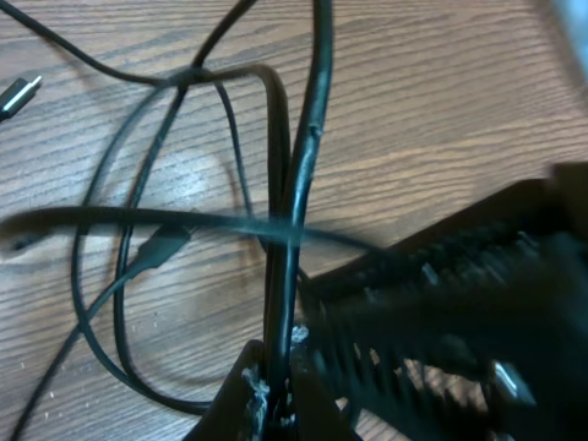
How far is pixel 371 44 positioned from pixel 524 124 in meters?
0.195

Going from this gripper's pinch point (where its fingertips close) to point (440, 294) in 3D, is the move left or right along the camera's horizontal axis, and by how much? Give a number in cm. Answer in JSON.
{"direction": "right", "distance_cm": 3.6}

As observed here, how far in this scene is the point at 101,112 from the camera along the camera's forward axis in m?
0.245

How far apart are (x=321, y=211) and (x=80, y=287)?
170mm

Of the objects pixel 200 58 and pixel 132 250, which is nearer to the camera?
pixel 132 250

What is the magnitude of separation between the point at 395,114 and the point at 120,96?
0.721 ft

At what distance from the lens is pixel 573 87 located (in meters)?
0.464

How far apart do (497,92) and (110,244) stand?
38.8cm

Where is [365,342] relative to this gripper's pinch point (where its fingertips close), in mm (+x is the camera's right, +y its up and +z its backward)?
(22, 3, -7)

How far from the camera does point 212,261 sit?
0.861 ft

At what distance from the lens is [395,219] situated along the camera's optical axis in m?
0.331

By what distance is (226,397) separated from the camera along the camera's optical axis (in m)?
0.065

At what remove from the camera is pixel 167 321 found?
0.246m

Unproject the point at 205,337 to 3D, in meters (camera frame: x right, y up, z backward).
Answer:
(-0.057, -0.075, -0.254)

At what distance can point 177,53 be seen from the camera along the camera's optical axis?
27.1 centimetres

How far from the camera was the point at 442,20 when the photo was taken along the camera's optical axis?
0.387 metres

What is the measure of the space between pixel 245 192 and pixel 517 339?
0.728ft

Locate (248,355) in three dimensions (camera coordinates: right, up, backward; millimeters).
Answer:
(-10, -28, -83)

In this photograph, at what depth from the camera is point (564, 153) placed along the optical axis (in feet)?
1.442

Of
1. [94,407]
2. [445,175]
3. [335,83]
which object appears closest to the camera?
[94,407]

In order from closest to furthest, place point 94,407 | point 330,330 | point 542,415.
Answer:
point 542,415, point 330,330, point 94,407

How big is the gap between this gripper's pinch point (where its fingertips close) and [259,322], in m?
0.179

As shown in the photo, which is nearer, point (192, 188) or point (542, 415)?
point (542, 415)

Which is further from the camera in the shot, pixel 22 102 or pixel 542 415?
pixel 22 102

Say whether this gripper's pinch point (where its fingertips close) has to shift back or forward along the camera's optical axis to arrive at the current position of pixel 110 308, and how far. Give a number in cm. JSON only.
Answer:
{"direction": "forward", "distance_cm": 13.8}

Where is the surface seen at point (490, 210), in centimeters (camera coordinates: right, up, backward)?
(5.1, 0.3, -10.5)

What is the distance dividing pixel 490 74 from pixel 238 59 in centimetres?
26.8
